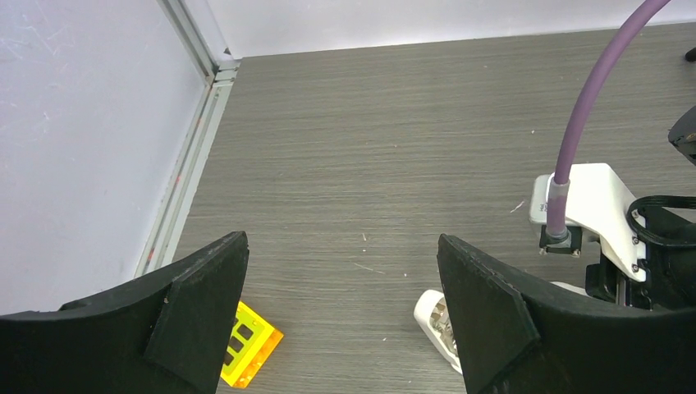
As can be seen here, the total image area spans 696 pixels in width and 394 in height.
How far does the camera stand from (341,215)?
447 mm

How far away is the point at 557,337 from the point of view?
0.065 metres

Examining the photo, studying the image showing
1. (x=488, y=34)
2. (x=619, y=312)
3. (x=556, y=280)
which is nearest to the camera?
(x=619, y=312)

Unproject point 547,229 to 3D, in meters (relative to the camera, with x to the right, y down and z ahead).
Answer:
(0.127, 0.020, 0.225)

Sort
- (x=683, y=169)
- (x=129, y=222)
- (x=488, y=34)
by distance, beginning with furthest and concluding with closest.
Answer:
(x=488, y=34), (x=129, y=222), (x=683, y=169)

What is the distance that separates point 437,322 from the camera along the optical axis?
27.1 cm

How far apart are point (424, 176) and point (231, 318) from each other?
368mm

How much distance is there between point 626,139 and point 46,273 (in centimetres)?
69.8

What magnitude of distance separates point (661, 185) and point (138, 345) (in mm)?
531

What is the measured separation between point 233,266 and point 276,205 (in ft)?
1.120

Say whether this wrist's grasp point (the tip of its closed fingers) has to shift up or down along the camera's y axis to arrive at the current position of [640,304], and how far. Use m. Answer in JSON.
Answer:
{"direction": "down", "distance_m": 0.047}

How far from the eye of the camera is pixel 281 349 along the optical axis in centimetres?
37.1

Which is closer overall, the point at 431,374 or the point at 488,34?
the point at 431,374

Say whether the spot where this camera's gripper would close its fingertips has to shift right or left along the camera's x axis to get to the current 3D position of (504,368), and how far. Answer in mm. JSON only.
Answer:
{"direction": "right", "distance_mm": 42}

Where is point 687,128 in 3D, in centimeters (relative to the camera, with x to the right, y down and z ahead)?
(16.6, -3.4, 17.2)

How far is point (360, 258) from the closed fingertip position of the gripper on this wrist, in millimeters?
269

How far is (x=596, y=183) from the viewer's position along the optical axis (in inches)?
8.74

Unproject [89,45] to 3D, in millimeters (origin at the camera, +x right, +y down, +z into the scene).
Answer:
(-315, -186, 427)

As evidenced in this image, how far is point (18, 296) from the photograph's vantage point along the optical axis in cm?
34.5

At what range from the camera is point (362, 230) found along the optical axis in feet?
1.415

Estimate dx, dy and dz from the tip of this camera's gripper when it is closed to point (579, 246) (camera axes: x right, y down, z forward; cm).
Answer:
(15.0, 1.2, 7.4)

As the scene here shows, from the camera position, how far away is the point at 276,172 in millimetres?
497

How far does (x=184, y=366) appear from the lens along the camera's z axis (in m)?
0.093

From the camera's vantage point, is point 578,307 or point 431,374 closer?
point 578,307

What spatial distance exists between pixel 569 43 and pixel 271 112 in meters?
0.483

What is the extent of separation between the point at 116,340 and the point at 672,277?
0.935ft

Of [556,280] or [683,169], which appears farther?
[683,169]
